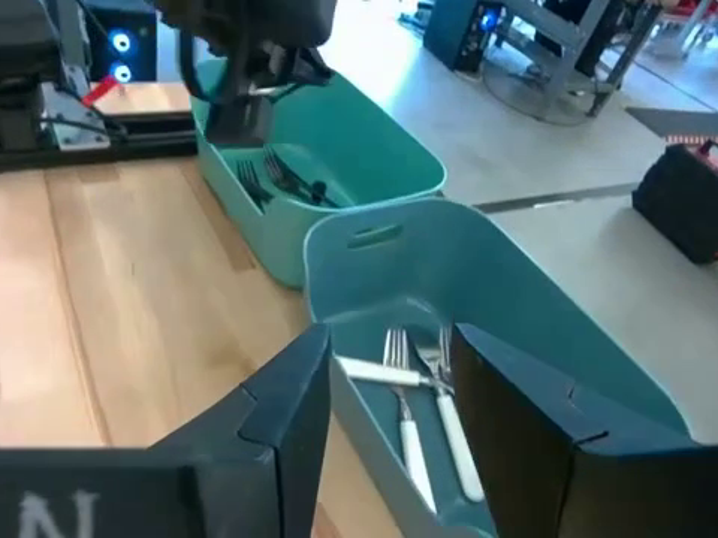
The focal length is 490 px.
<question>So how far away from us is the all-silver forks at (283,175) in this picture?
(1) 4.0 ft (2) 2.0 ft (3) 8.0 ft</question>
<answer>(2) 2.0 ft</answer>
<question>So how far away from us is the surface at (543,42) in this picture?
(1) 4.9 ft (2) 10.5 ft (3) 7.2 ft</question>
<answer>(2) 10.5 ft</answer>
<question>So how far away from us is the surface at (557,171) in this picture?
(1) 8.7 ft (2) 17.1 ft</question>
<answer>(1) 8.7 ft</answer>
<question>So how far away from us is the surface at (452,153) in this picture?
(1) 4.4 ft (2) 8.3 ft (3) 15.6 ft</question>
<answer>(2) 8.3 ft</answer>
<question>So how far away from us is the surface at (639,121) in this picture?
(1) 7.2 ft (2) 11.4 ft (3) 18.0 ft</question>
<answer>(2) 11.4 ft</answer>
